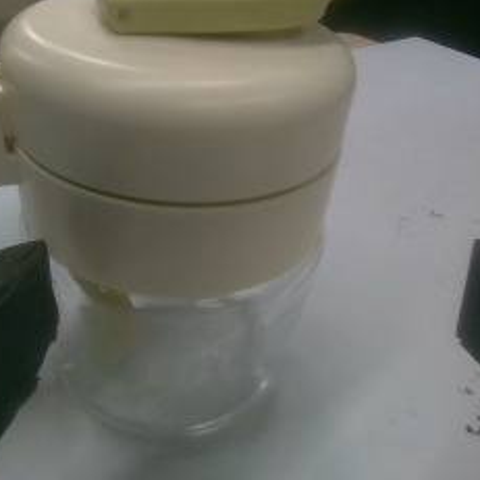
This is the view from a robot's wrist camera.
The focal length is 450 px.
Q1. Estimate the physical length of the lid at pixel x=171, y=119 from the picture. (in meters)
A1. 0.07m.

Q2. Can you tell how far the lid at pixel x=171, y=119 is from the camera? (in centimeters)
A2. 8cm.

